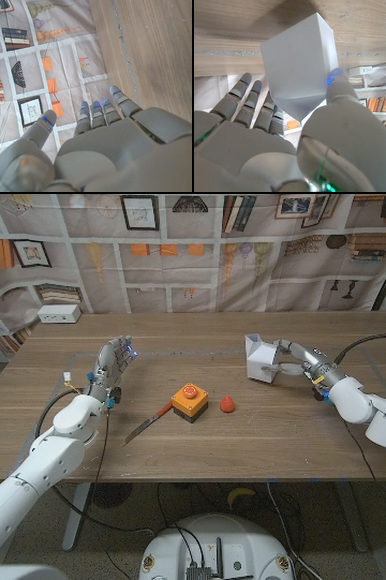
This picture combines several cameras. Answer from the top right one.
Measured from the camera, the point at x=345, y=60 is 53.8 cm away.
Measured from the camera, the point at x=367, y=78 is 90.4 cm away.
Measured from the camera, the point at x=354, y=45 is 34.3 cm away.
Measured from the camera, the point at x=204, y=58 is 24.4 cm away.
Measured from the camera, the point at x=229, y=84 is 46.8 cm away.
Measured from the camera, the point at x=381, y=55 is 54.9 cm away.
